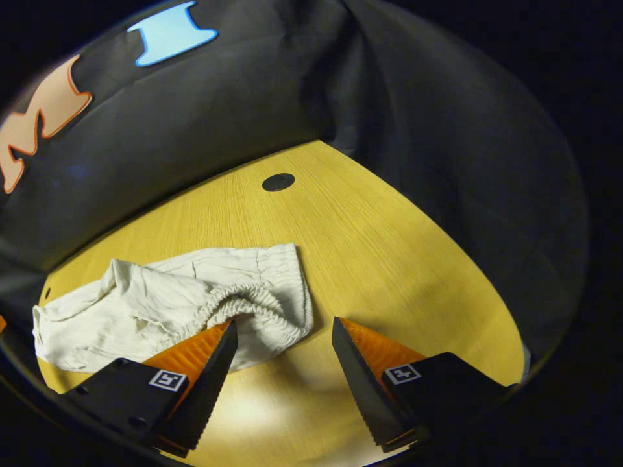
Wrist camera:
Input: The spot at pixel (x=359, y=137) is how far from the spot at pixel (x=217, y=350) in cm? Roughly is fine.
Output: 54
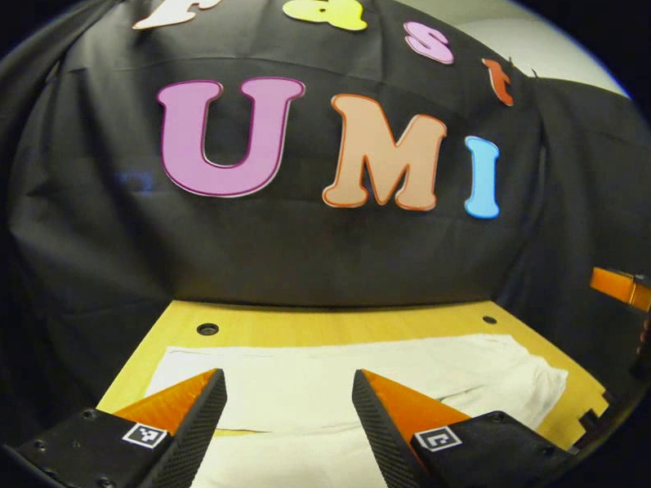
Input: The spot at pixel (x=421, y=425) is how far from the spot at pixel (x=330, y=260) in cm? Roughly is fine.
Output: 53
